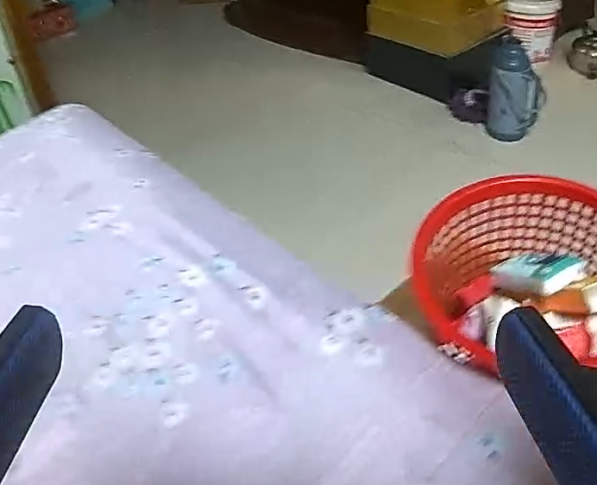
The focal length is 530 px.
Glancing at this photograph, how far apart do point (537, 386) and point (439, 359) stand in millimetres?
274

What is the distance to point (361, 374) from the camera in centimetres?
35.5

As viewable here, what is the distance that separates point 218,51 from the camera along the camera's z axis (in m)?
2.83

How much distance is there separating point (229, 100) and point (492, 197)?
2.04 m

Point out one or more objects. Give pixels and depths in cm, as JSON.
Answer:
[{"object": "teal-and-white packet", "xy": [537, 272], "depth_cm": 41.7}, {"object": "lilac flowered tablecloth", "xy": [146, 344], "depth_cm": 40.5}]

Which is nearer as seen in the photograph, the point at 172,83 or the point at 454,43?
the point at 454,43

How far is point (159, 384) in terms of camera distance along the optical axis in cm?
37.5

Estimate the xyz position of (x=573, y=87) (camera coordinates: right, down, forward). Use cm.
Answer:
(122.9, -64.2, 205.7)

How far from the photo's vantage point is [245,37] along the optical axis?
2.93m

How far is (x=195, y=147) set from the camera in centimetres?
208.1

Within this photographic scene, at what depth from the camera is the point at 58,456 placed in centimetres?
33.2

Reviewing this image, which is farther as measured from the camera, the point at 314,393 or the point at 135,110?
the point at 135,110

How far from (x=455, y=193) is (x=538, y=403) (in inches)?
14.44

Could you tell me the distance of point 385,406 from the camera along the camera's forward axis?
0.33m

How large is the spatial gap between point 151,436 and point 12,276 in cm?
25.2

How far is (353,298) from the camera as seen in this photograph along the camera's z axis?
0.41 m

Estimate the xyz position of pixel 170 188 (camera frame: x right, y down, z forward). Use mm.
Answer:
(-137, -56, 556)

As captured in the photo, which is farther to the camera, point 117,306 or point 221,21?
point 221,21
